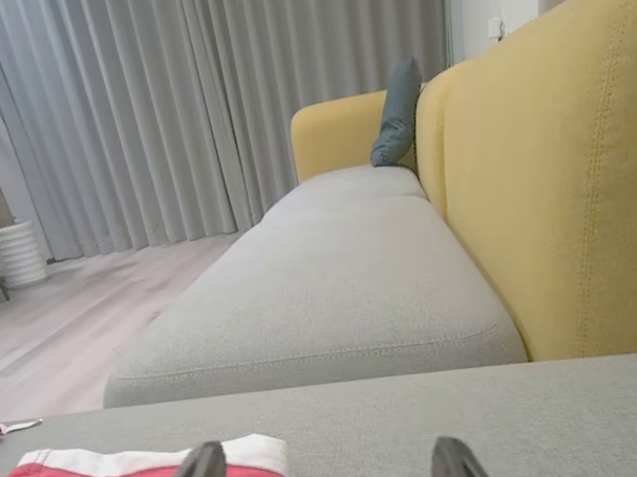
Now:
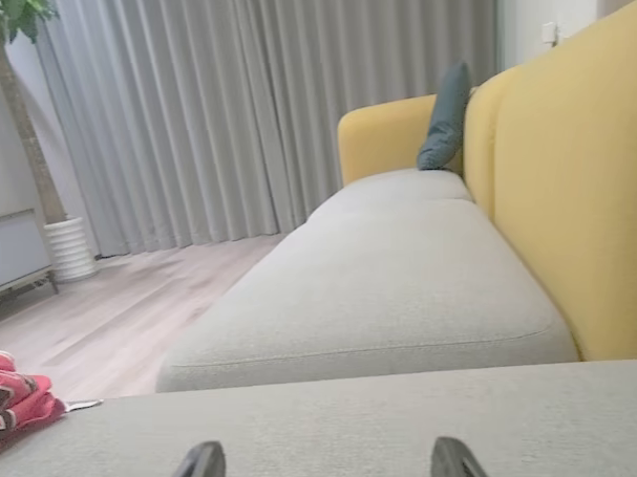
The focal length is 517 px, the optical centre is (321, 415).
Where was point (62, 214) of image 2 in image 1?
[10, 218]
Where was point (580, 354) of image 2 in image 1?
[527, 353]
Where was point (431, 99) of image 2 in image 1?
[383, 95]
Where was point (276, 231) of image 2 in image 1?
[234, 229]
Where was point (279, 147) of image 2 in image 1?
[233, 144]
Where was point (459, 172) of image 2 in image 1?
[412, 168]
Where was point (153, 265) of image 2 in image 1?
[108, 268]
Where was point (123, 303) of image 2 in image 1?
[77, 308]
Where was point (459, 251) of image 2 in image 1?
[409, 250]
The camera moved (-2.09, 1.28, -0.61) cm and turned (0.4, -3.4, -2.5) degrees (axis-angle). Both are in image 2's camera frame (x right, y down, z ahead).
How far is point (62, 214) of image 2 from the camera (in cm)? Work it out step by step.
In image 1: (10, 218)
Lens distortion: small
With the camera's turn undone = (10, 218) rotated by (-0.4, 3.4, 2.5) degrees = (59, 216)
Parallax in x = 59 − 62 = -3 px, too small to triangulate
Estimated depth ≈ 341.9 cm
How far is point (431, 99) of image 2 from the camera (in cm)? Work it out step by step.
In image 1: (383, 95)
Lens distortion: small
With the camera's turn undone = (383, 95) rotated by (-0.4, 3.4, 2.5) degrees = (428, 101)
Parallax in x = 428 − 431 = -3 px, too small to triangulate
Estimated depth ≈ 247.0 cm
